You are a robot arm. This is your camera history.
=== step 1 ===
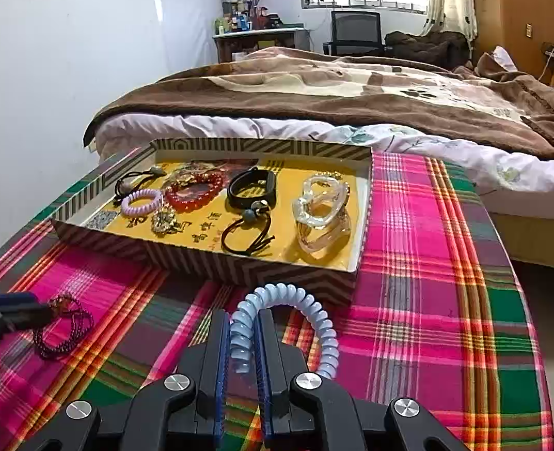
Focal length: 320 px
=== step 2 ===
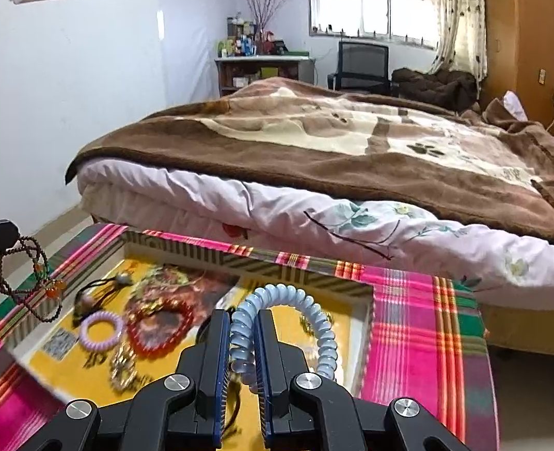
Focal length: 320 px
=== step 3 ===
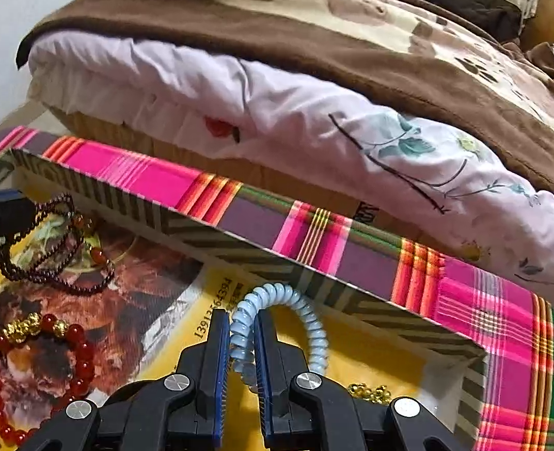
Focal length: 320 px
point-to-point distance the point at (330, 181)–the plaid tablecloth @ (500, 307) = 29.2 cm
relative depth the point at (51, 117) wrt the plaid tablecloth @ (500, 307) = 87.5 cm
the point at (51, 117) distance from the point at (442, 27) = 167.6 cm
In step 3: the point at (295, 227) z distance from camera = 19.6 cm
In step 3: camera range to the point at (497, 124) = 47.6 cm
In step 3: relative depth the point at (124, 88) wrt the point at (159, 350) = 33.2 cm
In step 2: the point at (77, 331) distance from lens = 28.0 cm
